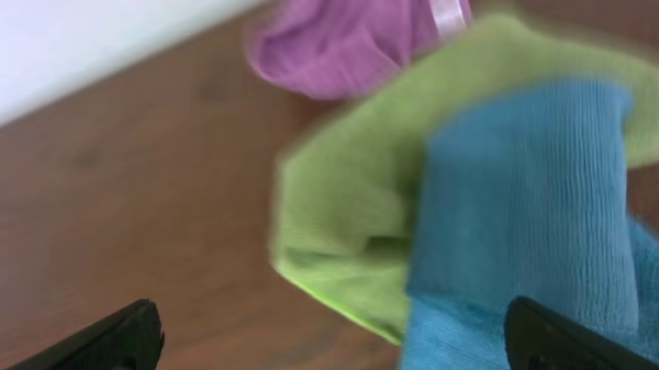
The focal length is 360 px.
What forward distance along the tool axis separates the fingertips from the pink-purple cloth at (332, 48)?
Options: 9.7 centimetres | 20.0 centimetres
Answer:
20.0 centimetres
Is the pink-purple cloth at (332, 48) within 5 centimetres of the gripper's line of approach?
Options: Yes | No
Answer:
No
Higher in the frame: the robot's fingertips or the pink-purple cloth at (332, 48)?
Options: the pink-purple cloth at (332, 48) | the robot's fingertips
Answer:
the pink-purple cloth at (332, 48)
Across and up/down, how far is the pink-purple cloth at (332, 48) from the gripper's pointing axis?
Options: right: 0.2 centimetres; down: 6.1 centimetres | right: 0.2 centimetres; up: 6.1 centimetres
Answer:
right: 0.2 centimetres; up: 6.1 centimetres
